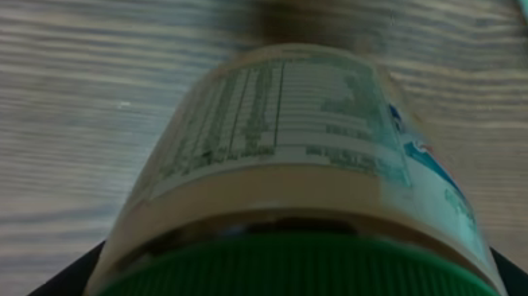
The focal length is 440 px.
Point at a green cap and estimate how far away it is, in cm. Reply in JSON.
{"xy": [275, 284], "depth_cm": 4.8}
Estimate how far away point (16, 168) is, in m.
0.174
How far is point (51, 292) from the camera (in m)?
0.065
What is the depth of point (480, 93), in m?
0.162
